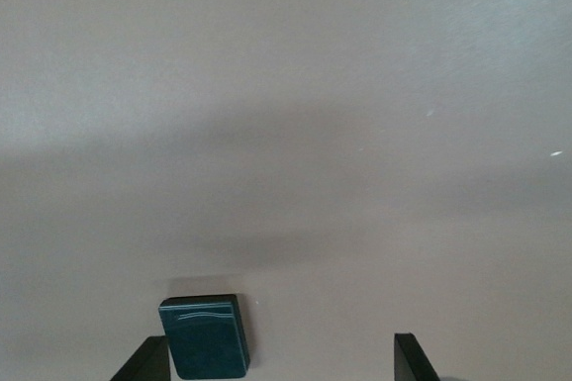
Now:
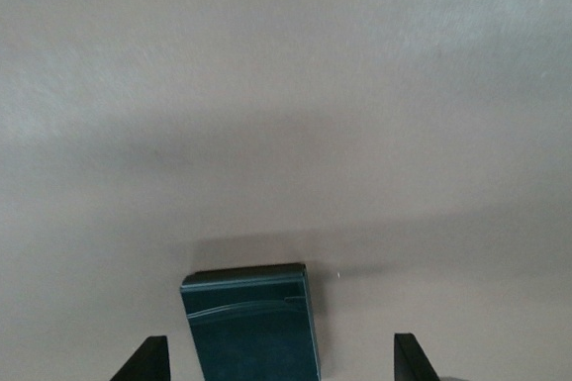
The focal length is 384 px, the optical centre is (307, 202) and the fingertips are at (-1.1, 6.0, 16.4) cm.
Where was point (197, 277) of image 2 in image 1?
[171, 301]
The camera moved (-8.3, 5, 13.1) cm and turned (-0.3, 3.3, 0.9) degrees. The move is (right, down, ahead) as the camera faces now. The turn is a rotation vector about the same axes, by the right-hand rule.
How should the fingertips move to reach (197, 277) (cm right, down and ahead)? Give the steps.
Same point in image 1: (171, 301)
Lens distortion: small
Without the rotation = (171, 301) rotated by (0.3, -3.3, -0.9) degrees = (147, 303)
Shift in x = 147 - 197 = -50 px
Pixels from centre = 147 - 307 = -160 px
Depth = (focal length * move right - pixels from centre * move ahead) / shift = (384 * (-8.3) - (-160) * 13.1) / (-50) = (-3187.2 - (-2096)) / (-50) = -1091.2 / (-50) = 21.8 cm
Right of the camera = (x - centre x) * depth / focal length = (197 - 307) * 21.8 / 384 = -6.2 cm
Down from the camera = (y - centre y) * depth / focal length = (277 - 202) * 21.8 / 384 = 4.3 cm
From the fingertips = (right, down, depth) - fingertips = (-6.2, 4.3, 21.8) - (-1.1, 6.0, 16.4) = (-5.1, -1.7, 5.4) cm
Between the fingers? no
